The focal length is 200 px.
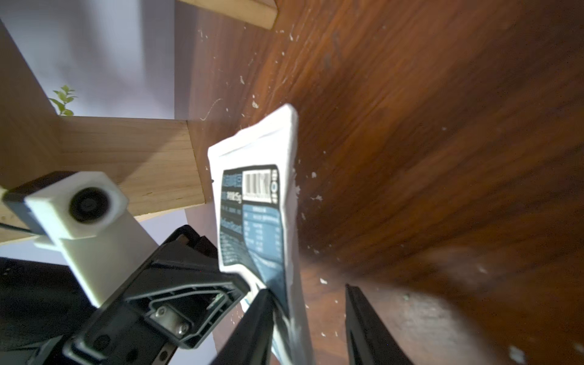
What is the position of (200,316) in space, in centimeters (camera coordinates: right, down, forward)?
(-7.5, 9.7, 15.9)

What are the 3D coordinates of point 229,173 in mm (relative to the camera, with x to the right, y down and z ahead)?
(-38, -5, 119)

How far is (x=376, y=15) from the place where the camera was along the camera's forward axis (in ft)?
0.310

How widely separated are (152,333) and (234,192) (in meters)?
0.134

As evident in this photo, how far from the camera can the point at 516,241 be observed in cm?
6.7

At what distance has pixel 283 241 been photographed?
0.081 m

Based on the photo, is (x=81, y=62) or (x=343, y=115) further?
(x=81, y=62)

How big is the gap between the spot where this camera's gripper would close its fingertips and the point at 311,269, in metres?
0.065

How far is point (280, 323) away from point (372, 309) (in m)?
0.039

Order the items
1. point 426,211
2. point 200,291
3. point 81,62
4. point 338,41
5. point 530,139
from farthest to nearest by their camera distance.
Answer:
point 81,62
point 200,291
point 338,41
point 426,211
point 530,139

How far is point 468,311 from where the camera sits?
0.079m

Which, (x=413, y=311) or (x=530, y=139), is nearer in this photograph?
(x=530, y=139)

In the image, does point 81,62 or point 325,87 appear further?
point 81,62

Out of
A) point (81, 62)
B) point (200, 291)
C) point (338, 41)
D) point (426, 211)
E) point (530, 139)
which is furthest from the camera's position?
point (81, 62)

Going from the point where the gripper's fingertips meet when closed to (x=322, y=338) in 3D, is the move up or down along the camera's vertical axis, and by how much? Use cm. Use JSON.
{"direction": "down", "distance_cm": 5.9}

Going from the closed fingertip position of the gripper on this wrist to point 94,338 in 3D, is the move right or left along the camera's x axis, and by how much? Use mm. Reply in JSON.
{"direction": "left", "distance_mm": 125}

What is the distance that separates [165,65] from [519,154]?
0.723 meters

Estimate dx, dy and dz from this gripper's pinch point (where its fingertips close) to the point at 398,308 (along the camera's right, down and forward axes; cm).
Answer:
(5.0, 0.8, 0.7)

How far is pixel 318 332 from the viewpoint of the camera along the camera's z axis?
0.516 feet

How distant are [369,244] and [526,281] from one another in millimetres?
58

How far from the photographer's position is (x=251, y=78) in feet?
0.662

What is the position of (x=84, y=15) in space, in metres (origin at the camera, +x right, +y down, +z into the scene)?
(-0.434, -0.319, 0.418)

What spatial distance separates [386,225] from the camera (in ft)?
0.340

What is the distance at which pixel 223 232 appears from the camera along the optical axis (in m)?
0.127

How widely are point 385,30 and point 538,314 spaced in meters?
0.113

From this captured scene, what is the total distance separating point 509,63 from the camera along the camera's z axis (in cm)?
6.3

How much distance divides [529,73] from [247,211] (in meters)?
0.111
